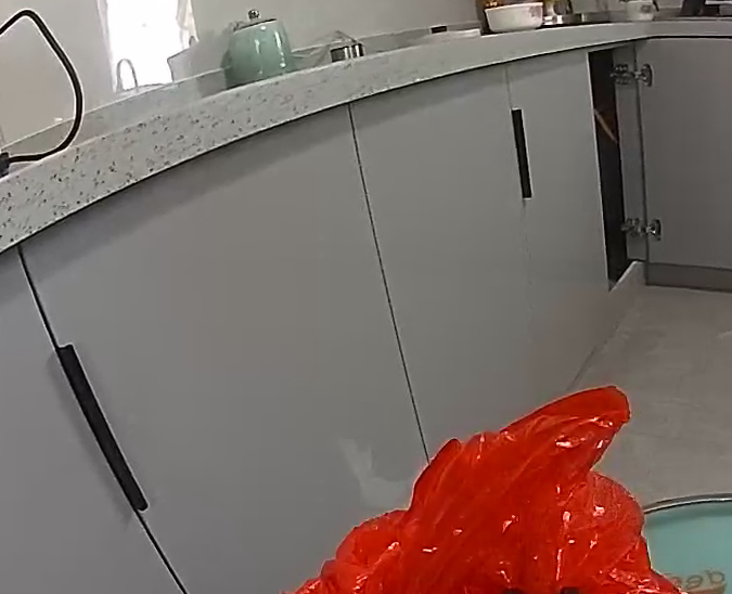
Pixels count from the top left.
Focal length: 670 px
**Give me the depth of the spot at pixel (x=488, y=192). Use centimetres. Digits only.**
98.0

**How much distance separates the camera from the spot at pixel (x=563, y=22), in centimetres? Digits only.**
202.5

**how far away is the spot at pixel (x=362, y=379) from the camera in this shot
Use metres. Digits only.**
0.766

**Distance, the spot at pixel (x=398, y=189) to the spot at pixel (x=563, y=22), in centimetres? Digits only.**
156.9

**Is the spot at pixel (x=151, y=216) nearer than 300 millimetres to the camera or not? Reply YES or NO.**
NO

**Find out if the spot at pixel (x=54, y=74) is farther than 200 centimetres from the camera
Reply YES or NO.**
NO

